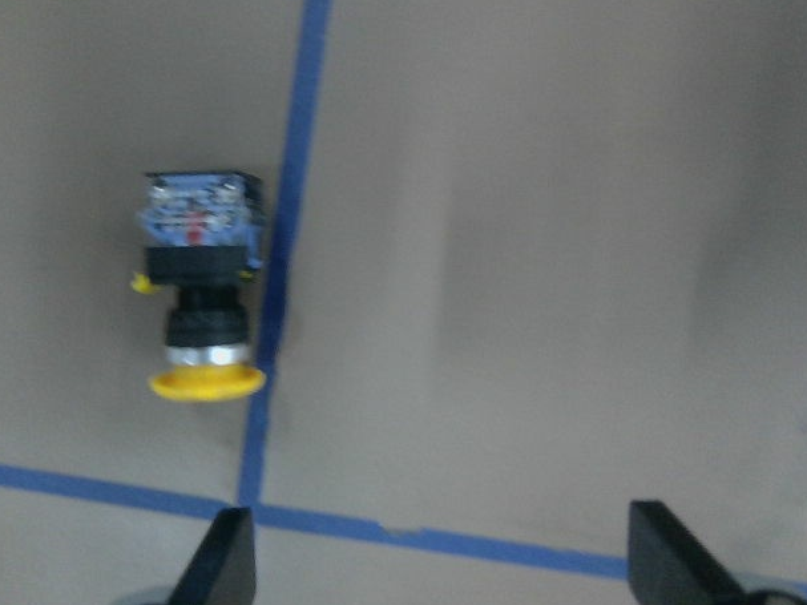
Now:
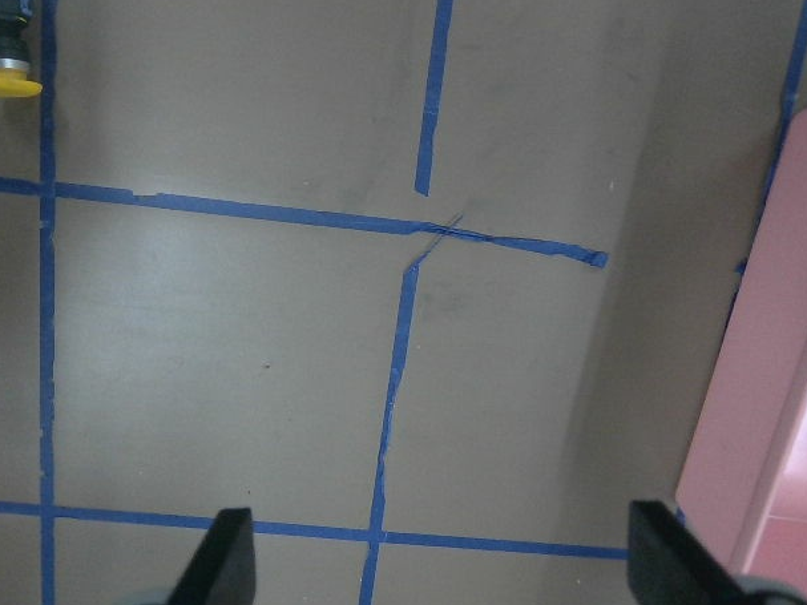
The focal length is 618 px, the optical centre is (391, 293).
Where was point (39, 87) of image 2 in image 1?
[258, 377]
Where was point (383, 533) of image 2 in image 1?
out of view
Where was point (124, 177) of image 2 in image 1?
[369, 502]
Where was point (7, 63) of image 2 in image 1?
[217, 355]
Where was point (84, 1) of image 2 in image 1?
[335, 238]
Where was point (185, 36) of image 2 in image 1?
[492, 294]
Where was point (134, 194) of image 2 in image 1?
[383, 528]
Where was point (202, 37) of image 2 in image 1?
[521, 297]
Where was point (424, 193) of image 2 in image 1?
out of view
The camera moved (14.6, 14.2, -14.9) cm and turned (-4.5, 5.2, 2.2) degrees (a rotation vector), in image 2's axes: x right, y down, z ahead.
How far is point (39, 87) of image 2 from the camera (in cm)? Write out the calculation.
Same point in image 1: (258, 377)
Lens distortion: small
Corrected for the turn = (258, 377) rotated by (4.5, -5.2, -2.2) degrees = (202, 336)
Shift in y = 336 − 87 = 249 px
Pixels from centre = 336 − 293 = 43 px
Depth = (focal length × move down − pixels from centre × move ahead) ÷ shift = (618 × 14.2 − 43 × (-14.9)) ÷ 249 = (8775.6 − (-640.7)) ÷ 249 = 9416.3 ÷ 249 = 37.8 cm
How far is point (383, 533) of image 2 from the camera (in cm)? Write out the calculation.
Same point in image 1: out of view, so can't triangulate
Estimated depth ≈ 47.7 cm
